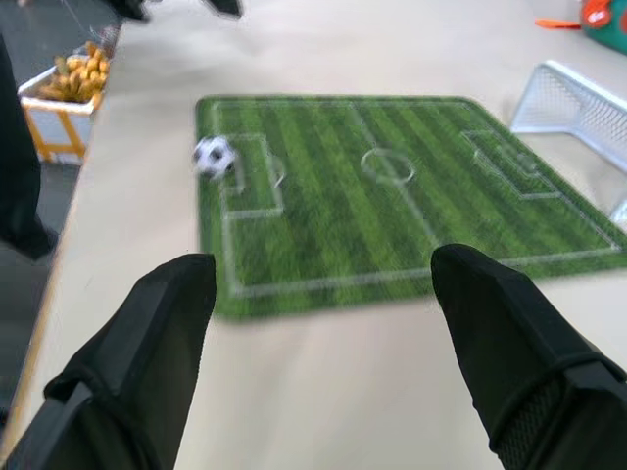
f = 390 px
<question>Could you check which is nearer to the camera, the goal at pixel 578,109 or the ball at pixel 213,154?</question>
<answer>the ball</answer>
<question>What's the depth to the point at 322,315 in centimeters? Round it.</question>
<answer>17 cm</answer>
<question>For the point at 527,249 and the point at 230,302, how much farther from the camera is the first in centimeters? Round it.</question>
<answer>4 cm</answer>
